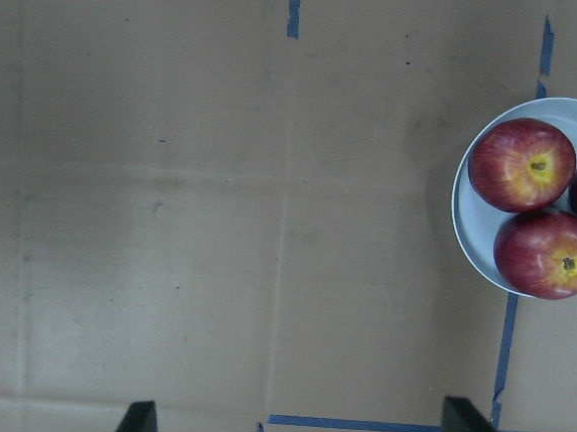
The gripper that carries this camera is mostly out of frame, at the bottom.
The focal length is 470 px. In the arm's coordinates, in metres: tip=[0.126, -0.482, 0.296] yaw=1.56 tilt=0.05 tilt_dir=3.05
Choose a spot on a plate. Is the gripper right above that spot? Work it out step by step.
Plate: pixel (467, 233)
Spot straight below the gripper: (276, 285)
Error right in the image ≈ 0.181 m
Error up in the image ≈ 0.047 m
Image right, in the arm's axes = (cos(yaw), sin(yaw)) = (cos(1.56), sin(1.56)) = (0.011, 1.000)
Image up, in the arm's axes = (-sin(yaw), cos(yaw)) = (-1.000, 0.011)
Move = error right × image right + error up × image up = 0.181 × (0.011, 1.000) + 0.047 × (-1.000, 0.011) = (-0.045, 0.182) m
Goal = tip + move = (0.126, -0.482) + (-0.045, 0.182) = (0.081, -0.300) m
Distance to move = √((-0.045)² + 0.182²) = 0.187 m
Lined up (within 0.02 m)? 0.187 ≥ 0.02, so no
